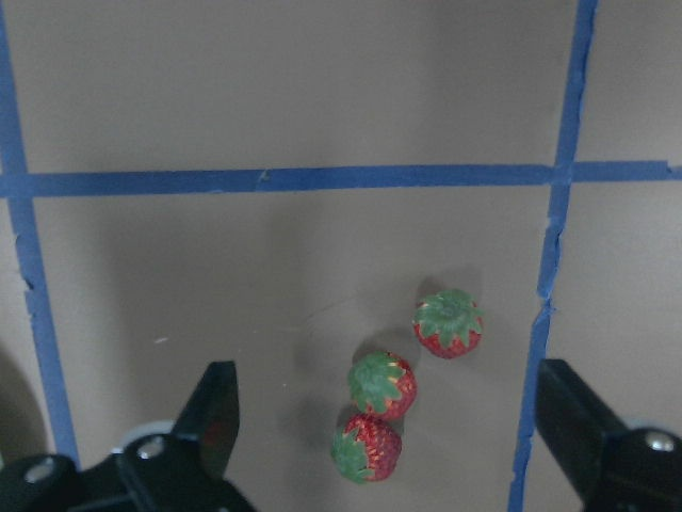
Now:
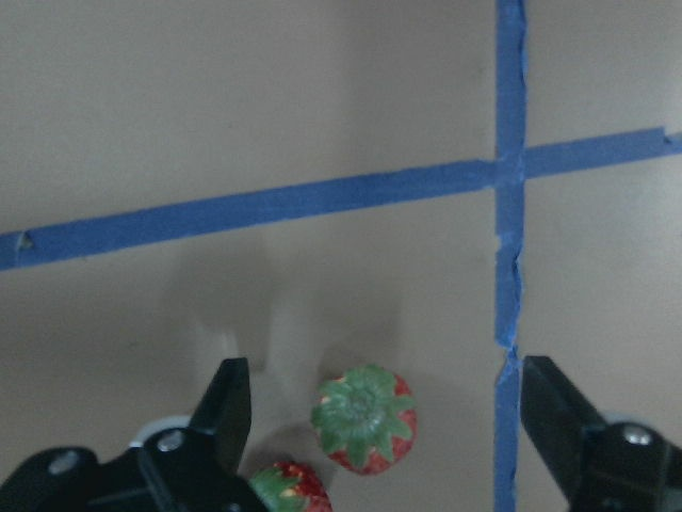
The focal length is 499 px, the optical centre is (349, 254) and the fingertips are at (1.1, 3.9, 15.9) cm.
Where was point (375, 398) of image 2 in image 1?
[460, 306]
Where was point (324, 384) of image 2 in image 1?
[423, 297]
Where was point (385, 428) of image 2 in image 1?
[466, 323]
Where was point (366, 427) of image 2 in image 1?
[453, 321]
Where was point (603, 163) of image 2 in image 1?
[625, 179]
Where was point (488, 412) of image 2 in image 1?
[525, 343]
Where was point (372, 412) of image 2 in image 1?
[458, 313]
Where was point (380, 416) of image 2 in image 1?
[464, 315]
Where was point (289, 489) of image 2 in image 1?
[392, 362]
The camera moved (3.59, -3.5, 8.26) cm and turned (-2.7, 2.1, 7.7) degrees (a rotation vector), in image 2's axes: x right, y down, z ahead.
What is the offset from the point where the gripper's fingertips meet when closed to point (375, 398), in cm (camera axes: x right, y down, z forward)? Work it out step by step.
Same point in image 1: (460, 306)
Lens distortion: small
Without the rotation = (460, 306) rotated by (2.7, -2.1, -7.7) degrees = (445, 268)
Disparity in y = 268 - 398 = -130 px
Pixels from centre = 268 - 254 = 14 px
Depth = (focal length × move down - pixels from centre × move ahead) / disparity = (499 × (-3.5) - 14 × 8.26) / (-130) = (-1746.5 - 115.64) / (-130) = -1862.14 / (-130) = 14.3 cm
Right of the camera = (x - centre x) × depth / focal length = (375 - 349) × 14.3 / 499 = 0.7 cm
Down from the camera = (y - centre y) × depth / focal length = (398 - 254) × 14.3 / 499 = 4.1 cm
Offset = (right, down, depth) - fingertips = (0.7, 4.1, 14.3) - (1.1, 3.9, 15.9) = (-0.4, 0.2, -1.6) cm
Would closing now pinch that exact spot? yes
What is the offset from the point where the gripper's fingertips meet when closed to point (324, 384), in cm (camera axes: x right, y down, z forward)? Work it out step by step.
Same point in image 1: (423, 297)
Lens distortion: small
Without the rotation = (423, 297) rotated by (2.7, -2.1, -7.7) degrees = (408, 264)
Disparity in y = 264 - 384 = -120 px
Pixels from centre = 264 - 254 = 10 px
Depth = (focal length × move down - pixels from centre × move ahead) / disparity = (499 × (-3.5) - 10 × 8.26) / (-120) = (-1746.5 - 82.6) / (-120) = -1829.1 / (-120) = 15.2 cm
Right of the camera = (x - centre x) × depth / focal length = (324 - 349) × 15.2 / 499 = -0.8 cm
Down from the camera = (y - centre y) × depth / focal length = (384 - 254) × 15.2 / 499 = 4.0 cm
Offset = (right, down, depth) - fingertips = (-0.8, 4.0, 15.2) - (1.1, 3.9, 15.9) = (-1.9, 0.1, -0.7) cm
Would closing now pinch that exact spot? yes
